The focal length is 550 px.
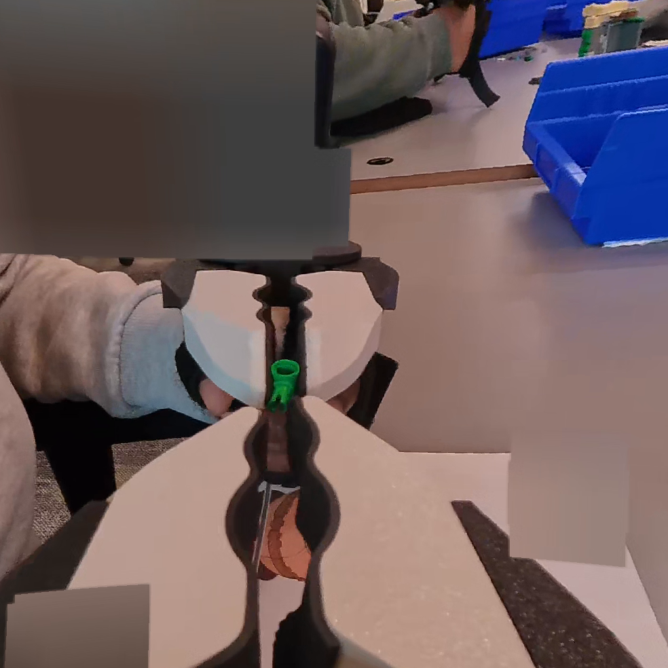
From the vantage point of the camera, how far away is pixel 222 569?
7.4 centimetres

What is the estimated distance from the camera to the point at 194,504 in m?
0.087

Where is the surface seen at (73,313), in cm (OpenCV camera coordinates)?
(-16.7, -0.9, 34.5)

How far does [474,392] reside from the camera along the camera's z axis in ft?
1.163

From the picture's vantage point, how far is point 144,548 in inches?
3.03

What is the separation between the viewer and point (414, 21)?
0.950 metres

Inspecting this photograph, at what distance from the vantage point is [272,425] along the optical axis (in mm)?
157

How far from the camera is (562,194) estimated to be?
1.774 feet

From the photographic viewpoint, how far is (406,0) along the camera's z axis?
97.38 inches

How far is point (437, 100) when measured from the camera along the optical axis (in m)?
1.072
